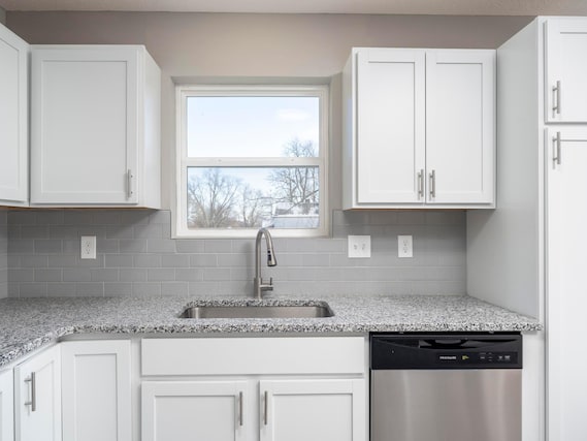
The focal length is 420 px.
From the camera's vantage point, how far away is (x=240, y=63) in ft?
7.72

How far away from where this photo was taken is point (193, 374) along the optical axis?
1.68 m

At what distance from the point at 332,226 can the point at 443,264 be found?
666 millimetres

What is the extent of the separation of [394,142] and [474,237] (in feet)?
2.42

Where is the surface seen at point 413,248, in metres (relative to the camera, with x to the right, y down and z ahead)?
(0.68, 0.16, 2.40)

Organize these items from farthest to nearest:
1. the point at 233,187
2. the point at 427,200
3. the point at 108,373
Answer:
the point at 233,187 > the point at 427,200 > the point at 108,373

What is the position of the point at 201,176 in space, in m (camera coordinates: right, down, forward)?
(-0.55, -0.26, 2.46)

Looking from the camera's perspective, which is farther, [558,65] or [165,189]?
[165,189]

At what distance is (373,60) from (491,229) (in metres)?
1.02

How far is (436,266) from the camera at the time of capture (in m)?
2.41

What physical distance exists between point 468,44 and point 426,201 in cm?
104

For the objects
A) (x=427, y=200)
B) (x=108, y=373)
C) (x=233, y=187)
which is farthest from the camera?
(x=233, y=187)

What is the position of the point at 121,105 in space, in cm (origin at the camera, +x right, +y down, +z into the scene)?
(-83, -55, 197)

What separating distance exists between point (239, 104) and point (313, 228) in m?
0.86

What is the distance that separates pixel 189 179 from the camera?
2.45 metres

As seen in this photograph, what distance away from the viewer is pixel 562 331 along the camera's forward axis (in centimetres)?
173

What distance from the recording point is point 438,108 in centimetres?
205

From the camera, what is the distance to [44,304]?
209 centimetres

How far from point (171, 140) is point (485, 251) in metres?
1.80

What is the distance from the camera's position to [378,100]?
205cm

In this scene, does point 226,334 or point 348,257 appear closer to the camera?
point 226,334

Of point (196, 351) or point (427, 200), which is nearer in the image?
point (196, 351)

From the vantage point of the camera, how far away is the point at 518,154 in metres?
1.88
